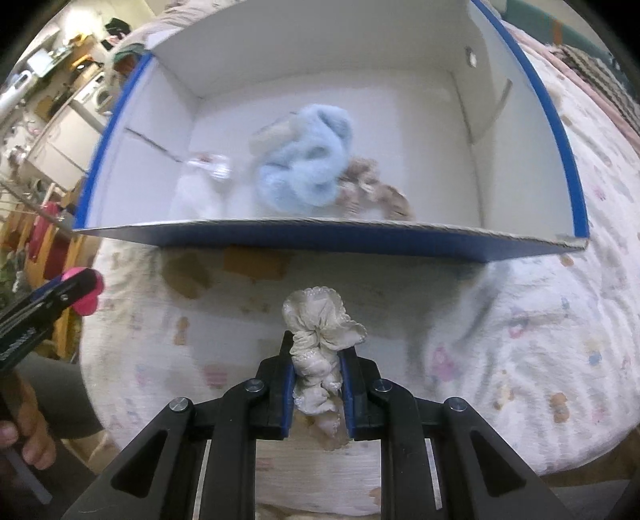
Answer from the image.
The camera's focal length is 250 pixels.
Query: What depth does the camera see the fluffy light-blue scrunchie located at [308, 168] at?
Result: 14.3 cm
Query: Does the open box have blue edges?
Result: Yes, the box has blue along its edges.
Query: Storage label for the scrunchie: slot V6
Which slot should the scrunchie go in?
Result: The scrunchie should go in slot V6.
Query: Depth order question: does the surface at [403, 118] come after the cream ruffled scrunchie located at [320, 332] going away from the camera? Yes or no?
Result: Yes
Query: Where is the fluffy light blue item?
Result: Inside the open box
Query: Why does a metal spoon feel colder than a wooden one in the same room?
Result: Metal conducts heat away from your hand faster than wood does.
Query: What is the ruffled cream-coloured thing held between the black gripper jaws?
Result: It looks like a bunched-up fabric scrunchie.
